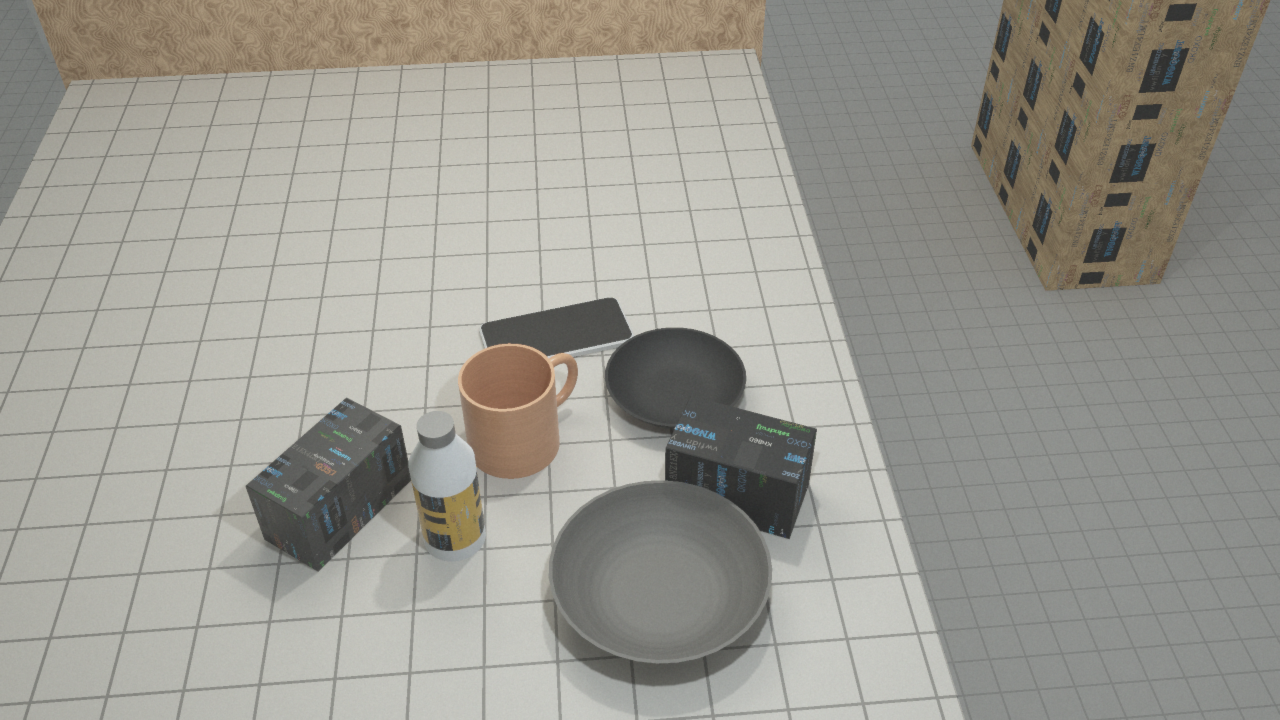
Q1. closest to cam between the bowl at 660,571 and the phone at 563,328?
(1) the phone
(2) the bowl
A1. (2)

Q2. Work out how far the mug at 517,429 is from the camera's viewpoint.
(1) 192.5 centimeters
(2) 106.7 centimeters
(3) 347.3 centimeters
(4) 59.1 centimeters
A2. (2)

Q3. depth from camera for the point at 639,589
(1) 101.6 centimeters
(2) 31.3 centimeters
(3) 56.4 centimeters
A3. (1)

